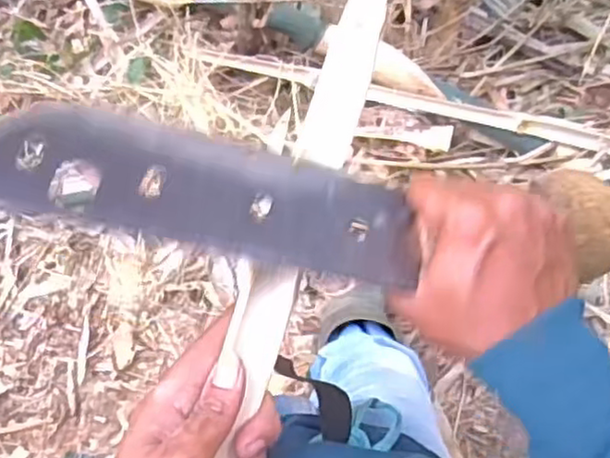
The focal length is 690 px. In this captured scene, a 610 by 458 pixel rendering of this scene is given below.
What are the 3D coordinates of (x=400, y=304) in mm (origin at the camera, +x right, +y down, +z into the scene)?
(49, 39, 352)

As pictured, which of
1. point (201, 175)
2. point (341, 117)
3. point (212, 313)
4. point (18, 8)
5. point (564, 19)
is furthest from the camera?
point (18, 8)

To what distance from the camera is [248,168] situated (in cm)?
34.6

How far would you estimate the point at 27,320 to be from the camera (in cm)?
130.3

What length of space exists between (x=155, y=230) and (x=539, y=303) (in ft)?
0.621

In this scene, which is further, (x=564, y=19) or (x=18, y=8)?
(x=18, y=8)

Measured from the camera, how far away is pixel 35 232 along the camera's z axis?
1374 millimetres

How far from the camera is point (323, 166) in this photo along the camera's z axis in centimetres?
37.1

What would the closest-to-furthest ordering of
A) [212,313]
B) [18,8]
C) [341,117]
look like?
1. [341,117]
2. [212,313]
3. [18,8]

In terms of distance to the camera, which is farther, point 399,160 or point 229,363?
point 399,160

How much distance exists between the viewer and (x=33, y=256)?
1.352 meters

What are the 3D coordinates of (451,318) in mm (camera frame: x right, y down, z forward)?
(72, 44, 339)

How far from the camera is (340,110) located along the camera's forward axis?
14.97 inches

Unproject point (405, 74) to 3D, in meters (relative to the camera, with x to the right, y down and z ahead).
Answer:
(0.217, -0.333, 1.496)

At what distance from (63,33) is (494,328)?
1743mm

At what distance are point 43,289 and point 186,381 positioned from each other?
1.093 metres

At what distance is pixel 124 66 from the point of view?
4.879 ft

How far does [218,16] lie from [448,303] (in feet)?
4.711

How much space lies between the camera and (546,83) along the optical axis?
181.5cm

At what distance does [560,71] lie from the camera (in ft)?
5.851

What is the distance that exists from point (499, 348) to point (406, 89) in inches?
48.53

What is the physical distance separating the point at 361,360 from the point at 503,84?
1.148m

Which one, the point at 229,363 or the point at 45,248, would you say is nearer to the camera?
the point at 229,363
